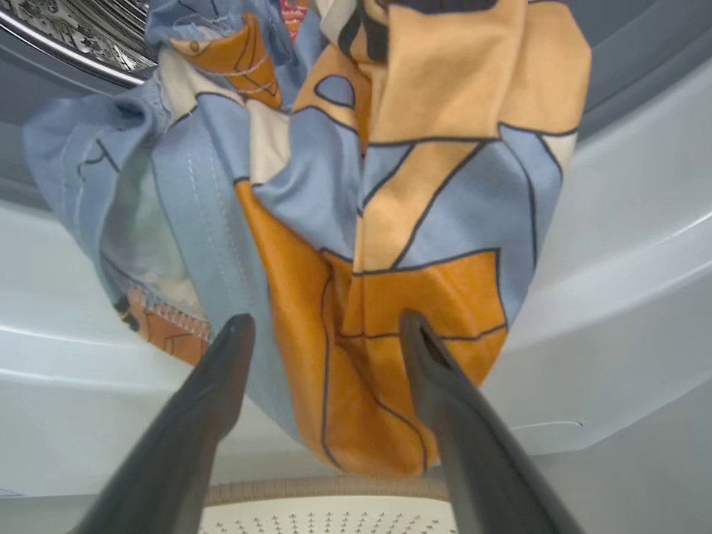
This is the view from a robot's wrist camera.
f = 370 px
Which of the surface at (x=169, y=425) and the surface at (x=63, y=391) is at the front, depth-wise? surface at (x=169, y=425)
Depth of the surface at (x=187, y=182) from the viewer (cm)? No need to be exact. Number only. 10
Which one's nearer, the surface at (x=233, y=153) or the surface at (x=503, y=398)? surface at (x=233, y=153)
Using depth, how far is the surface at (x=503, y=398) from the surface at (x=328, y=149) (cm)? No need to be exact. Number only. 20
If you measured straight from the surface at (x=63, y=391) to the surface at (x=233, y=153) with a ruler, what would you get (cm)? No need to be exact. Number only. 13
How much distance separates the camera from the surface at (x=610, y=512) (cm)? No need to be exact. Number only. 35
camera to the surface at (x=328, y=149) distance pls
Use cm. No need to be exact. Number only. 9
